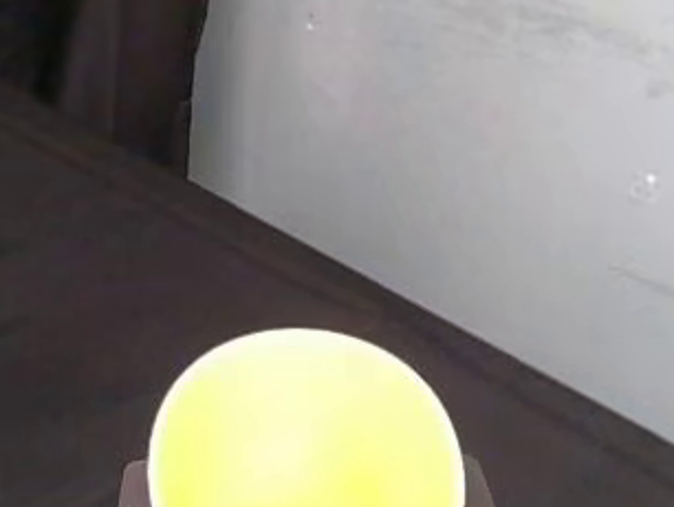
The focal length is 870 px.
**Question:** does the camera sit more than 1400 mm from point x=564, y=190
Write 1 for yes and 0 for no.
**Answer:** 0

**Question:** What's the distance from my viewpoint to point x=415, y=294? Use a full sentence.
**Answer:** Point x=415, y=294 sits 958 mm from the camera.

**Question:** What depth would a depth sensor at the camera report for point x=606, y=49? Use a full sentence.
**Answer:** From the lens, point x=606, y=49 is about 733 mm away.

**Question:** please estimate depth for point x=230, y=31
Use a full sentence.
**Answer:** In this image, the depth of point x=230, y=31 is roughly 1033 mm.

**Question:** How far back from the lens is point x=419, y=34? Use a full sentence.
**Answer:** The camera is separated from point x=419, y=34 by 852 mm.

**Question:** What is the distance between point x=190, y=25 and point x=564, y=190, measured point to point? Use a full sentence.
**Answer:** The distance from point x=190, y=25 to point x=564, y=190 is 416 mm.

**Question:** Compute the depth of point x=190, y=25 in camera coordinates. Use a full sentence.
**Answer:** By my estimate, point x=190, y=25 is 903 mm from the camera.

**Question:** Less than 1800 mm between the lens and point x=573, y=362? Write 1 for yes and 0 for no.
**Answer:** 1

